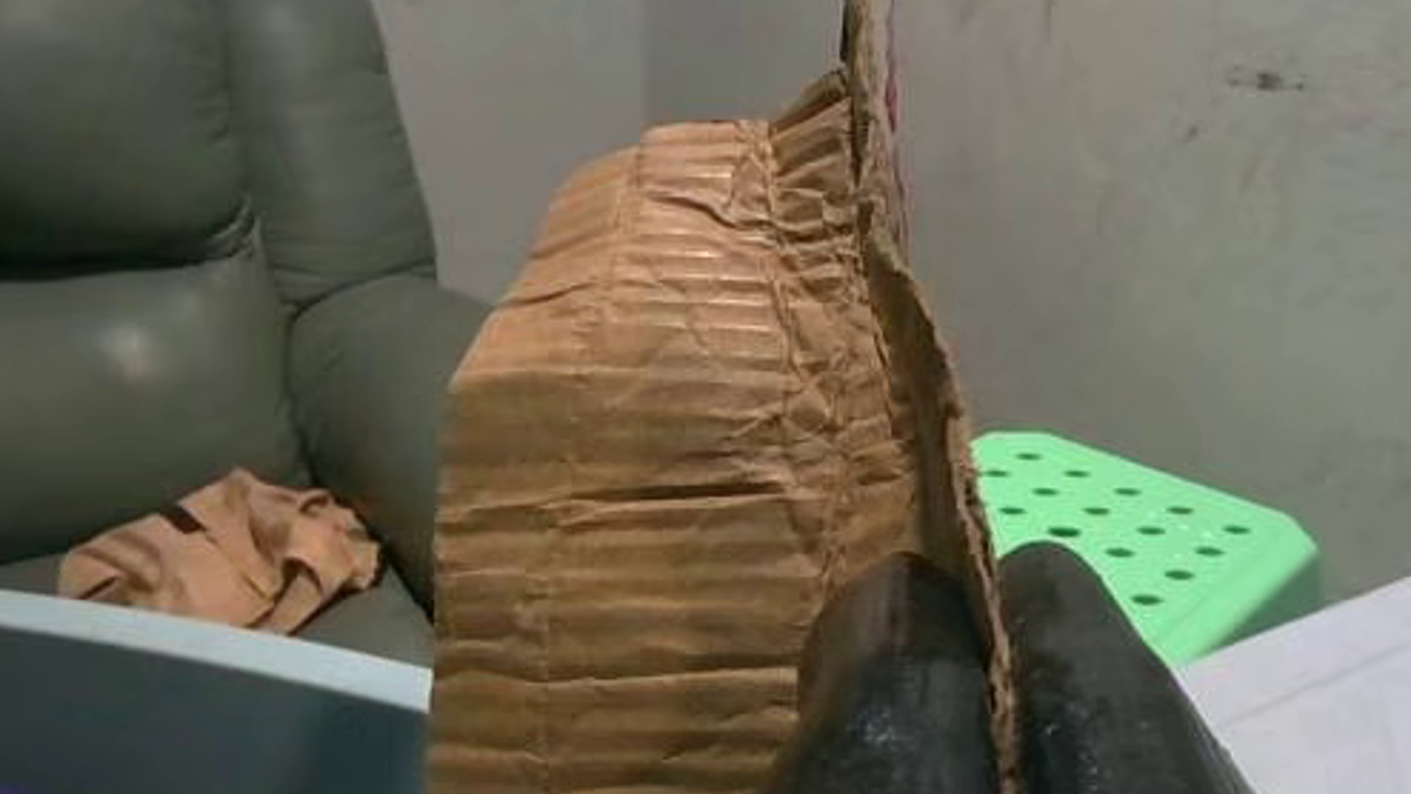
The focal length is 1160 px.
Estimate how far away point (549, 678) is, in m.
0.134
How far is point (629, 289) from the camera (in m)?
0.156
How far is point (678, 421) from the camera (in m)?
0.143
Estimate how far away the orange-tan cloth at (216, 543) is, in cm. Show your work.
Actual size ≈ 21.3 cm
Opposite edges: (122, 527), (378, 572)
Size in pixels = √((378 − 122)² + (572 − 527)²) = 260 px
Depth = focal length × actual size / size in pixels = 1160 × 21.3 / 260 = 95.0 cm
